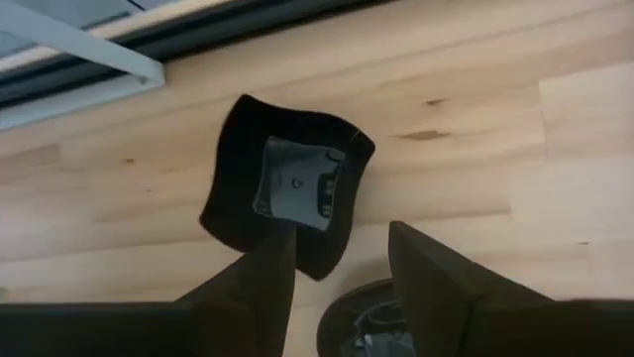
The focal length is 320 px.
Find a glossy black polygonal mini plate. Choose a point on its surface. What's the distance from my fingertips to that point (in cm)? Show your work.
Where the fingertips would meet: pixel (345, 235), depth ≈ 10.9 cm
Glossy black polygonal mini plate: pixel (293, 154), depth ≈ 21.2 cm
Forward = object depth - fingertip depth = 21.2 - 10.9 = 10.3 cm
Right of the fingertips ≈ -2.4 cm
Down from the fingertips ≈ -3.6 cm
Straight-line distance = √(forward² + right² + down²) = √(10.3² + (-2.4)² + (-3.6)²) = 11.2 cm
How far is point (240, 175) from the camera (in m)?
0.204
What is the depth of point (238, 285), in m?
0.062
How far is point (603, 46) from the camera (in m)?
0.167
